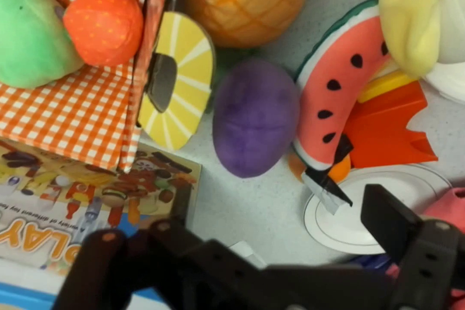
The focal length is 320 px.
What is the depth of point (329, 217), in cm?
37.8
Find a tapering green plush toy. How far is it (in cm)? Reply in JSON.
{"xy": [33, 57], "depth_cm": 21.4}
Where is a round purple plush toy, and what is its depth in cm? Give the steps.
Position in the image: (257, 106)
Endpoints: (253, 176), (258, 59)
Size in pixels = sqrt((258 - 253)^2 + (176 - 59)^2) = 117 px
Actual size: about 8.1 cm
Depth = focal length * actual size / size in pixels = 320 * 8.1 / 117 = 22.2 cm
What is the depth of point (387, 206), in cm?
13.5
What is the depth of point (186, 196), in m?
0.141
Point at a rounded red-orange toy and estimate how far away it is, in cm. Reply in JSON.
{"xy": [103, 22], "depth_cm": 20.4}
